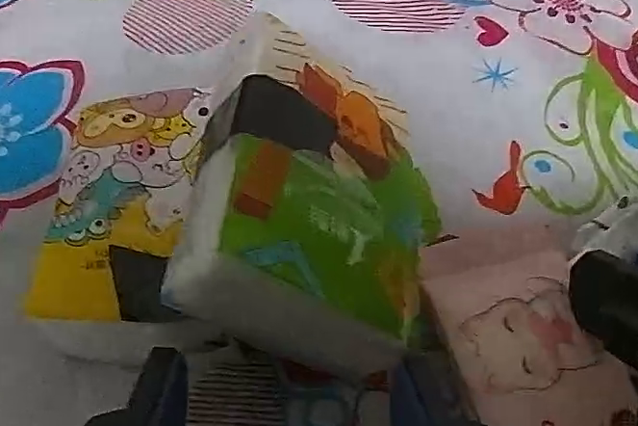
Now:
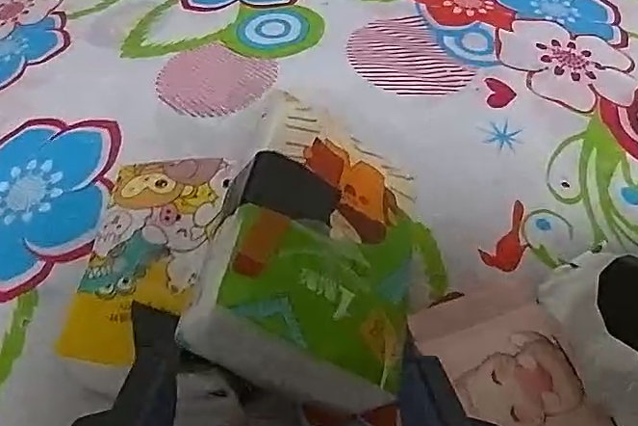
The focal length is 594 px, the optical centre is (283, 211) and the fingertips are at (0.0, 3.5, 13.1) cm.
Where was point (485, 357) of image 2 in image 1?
[496, 301]
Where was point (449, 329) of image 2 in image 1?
[454, 268]
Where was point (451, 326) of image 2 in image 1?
[456, 265]
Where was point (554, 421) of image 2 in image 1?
[571, 377]
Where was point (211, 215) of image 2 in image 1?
[188, 146]
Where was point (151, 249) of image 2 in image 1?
[124, 187]
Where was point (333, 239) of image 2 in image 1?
[337, 174]
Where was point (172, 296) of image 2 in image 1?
[155, 236]
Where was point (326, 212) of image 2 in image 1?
[326, 144]
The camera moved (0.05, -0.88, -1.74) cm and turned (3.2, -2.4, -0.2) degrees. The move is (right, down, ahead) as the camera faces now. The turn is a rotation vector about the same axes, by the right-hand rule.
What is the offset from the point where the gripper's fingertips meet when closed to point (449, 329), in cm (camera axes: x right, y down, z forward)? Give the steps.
Same point in image 1: (454, 268)
Lens distortion: too large to triangulate
Depth ≈ 15.2 cm
Right of the camera ≈ 4.4 cm
Down from the camera ≈ 3.1 cm
Offset = (right, down, depth) - fingertips = (4.4, 3.1, 15.2) - (0.0, 3.5, 13.1) = (4.4, -0.4, 2.1) cm
Is that point where the fingertips would close? no
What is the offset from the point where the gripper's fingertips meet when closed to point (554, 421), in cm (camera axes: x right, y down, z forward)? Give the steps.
Same point in image 1: (571, 377)
Lens distortion: too large to triangulate
Depth ≈ 13.1 cm
Right of the camera ≈ 6.8 cm
Down from the camera ≈ 5.3 cm
Offset = (right, down, depth) - fingertips = (6.8, 5.3, 13.1) - (0.0, 3.5, 13.1) = (6.8, 1.8, 0.0) cm
Is that point where the fingertips would close? no
